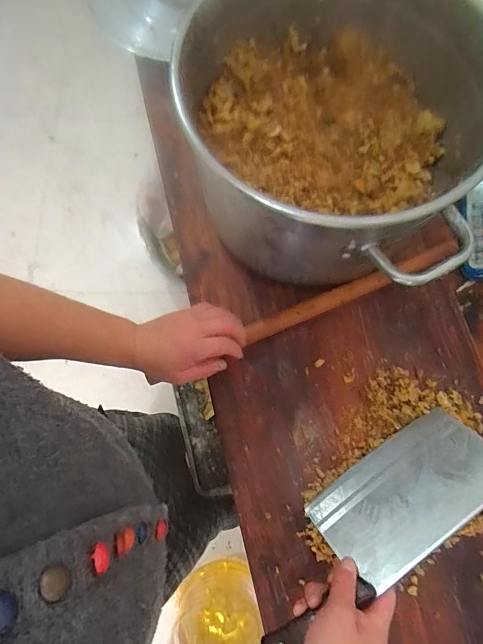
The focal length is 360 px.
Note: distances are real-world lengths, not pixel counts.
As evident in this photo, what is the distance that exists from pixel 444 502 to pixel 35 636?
388mm

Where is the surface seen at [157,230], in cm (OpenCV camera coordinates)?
(-25.2, -27.6, 112.2)

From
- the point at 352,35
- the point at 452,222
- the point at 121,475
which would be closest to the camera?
the point at 121,475

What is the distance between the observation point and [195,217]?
549 millimetres

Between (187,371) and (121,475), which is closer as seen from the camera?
(121,475)

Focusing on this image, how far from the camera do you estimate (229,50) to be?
0.459 meters

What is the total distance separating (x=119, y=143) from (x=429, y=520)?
1.348m

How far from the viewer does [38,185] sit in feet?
4.058

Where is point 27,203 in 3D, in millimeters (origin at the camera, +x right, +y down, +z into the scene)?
(-703, -386, 1231)

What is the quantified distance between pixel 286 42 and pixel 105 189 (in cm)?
92.8

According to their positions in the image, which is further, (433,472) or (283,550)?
(283,550)

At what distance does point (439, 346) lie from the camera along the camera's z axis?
0.513m

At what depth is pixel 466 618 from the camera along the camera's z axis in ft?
1.390

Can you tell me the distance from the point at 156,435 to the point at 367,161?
541 millimetres

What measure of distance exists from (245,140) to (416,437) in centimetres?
42.2

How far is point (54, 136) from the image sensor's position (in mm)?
1237

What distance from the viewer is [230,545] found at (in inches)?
42.35

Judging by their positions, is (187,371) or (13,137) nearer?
(187,371)

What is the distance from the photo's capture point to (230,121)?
1.496 ft

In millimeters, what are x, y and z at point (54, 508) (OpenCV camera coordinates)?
(-95, 95, 185)

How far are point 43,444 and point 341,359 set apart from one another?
15.61 inches

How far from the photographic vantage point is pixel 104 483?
23.0 cm

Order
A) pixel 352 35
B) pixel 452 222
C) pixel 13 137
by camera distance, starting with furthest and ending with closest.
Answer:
1. pixel 13 137
2. pixel 352 35
3. pixel 452 222
